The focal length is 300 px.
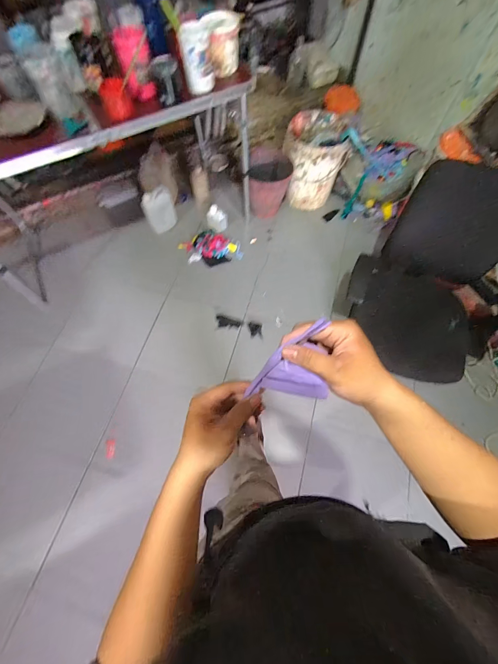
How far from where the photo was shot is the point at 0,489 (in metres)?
1.09

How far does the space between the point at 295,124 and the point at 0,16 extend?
4.010ft

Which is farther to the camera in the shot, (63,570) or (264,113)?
(264,113)

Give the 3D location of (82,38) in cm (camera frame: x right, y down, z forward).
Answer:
(-46.2, -81.7, 83.0)

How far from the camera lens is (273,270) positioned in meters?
1.55

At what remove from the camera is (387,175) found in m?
1.45

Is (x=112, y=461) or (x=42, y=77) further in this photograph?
(x=112, y=461)

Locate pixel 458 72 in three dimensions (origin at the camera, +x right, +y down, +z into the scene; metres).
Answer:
(0.946, -1.171, 1.348)

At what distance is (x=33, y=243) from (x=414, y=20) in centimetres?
212.4

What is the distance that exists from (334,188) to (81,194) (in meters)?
1.34

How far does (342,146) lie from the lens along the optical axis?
1.37 meters

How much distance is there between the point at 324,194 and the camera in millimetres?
1604

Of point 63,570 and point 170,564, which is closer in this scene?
point 170,564

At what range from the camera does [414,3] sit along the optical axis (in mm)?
1366

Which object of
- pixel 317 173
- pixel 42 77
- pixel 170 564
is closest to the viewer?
pixel 170 564

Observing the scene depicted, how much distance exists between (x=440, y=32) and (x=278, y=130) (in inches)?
34.74

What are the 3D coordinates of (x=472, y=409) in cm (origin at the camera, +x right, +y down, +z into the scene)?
(96.2, 33.4, 128.3)

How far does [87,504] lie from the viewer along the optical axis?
3.615ft

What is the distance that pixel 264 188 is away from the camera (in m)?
1.48

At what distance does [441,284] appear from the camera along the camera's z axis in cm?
140.1

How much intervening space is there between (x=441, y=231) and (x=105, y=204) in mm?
1676

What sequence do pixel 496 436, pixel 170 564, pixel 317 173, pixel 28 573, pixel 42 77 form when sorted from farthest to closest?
1. pixel 317 173
2. pixel 496 436
3. pixel 28 573
4. pixel 42 77
5. pixel 170 564

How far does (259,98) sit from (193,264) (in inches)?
43.72
